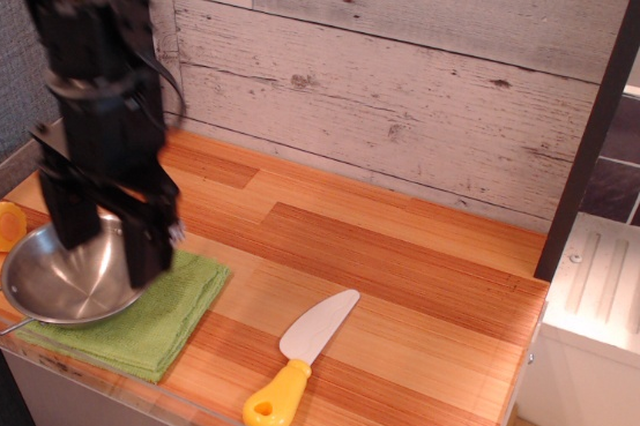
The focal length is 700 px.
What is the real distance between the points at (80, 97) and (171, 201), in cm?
6.3
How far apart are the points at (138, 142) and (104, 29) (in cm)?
6.3
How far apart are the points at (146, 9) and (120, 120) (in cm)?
5.3
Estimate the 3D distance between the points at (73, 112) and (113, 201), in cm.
5.1
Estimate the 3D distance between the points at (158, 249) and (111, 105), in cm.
8.3
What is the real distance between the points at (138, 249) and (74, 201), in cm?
6.9
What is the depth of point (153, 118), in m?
0.358
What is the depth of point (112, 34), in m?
0.316
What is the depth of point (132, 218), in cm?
34.7
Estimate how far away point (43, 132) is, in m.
0.380
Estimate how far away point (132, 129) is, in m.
0.349
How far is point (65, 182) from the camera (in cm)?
38.3
